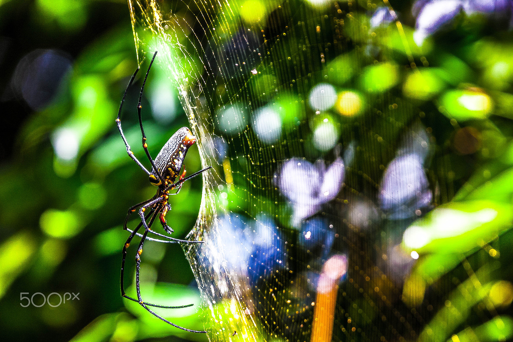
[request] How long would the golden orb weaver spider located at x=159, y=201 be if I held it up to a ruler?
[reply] Approximately 13.8 centimetres.
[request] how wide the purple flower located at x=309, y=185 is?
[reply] It's about 4.3 centimetres across.
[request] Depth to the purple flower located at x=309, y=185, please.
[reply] I'd say 23.9 centimetres.
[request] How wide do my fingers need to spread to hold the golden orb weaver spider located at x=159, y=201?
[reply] I'd estimate 4.6 centimetres.
